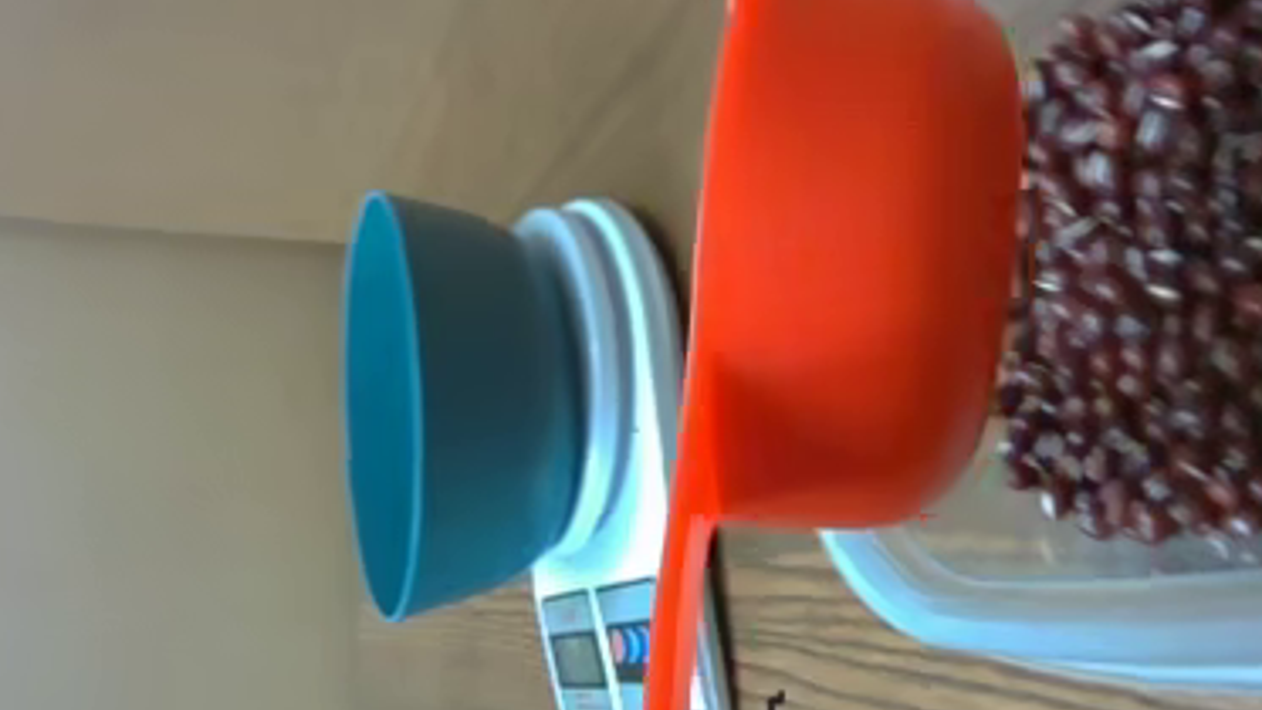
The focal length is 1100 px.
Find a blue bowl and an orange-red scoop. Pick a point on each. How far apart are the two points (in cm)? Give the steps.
Blue bowl: at (458, 339), depth ≈ 36.4 cm
Orange-red scoop: at (864, 99), depth ≈ 10.5 cm
Difference in the image plane ≈ 9.5 cm
Depth difference = 36.4 − 10.5 = 25.9 cm
Total distance = √(difference in the image plane² + depth difference²) = √(9.5² + 25.9²) = 27.6 cm
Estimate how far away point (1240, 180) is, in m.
0.166
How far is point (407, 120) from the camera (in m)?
0.870
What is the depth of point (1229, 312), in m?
0.172
